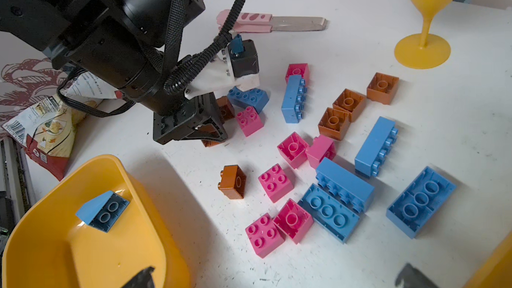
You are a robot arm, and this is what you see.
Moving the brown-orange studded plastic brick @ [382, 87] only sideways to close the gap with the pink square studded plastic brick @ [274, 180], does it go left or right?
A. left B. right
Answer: A
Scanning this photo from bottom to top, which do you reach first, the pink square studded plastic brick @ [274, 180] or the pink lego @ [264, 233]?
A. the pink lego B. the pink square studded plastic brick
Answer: A
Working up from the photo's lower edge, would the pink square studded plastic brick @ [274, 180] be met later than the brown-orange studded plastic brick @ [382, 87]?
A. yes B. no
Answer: B
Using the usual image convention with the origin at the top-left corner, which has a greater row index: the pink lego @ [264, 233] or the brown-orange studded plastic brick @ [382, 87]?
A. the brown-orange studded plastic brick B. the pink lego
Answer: B
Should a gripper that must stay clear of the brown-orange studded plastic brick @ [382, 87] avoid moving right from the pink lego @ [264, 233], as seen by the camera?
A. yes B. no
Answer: A
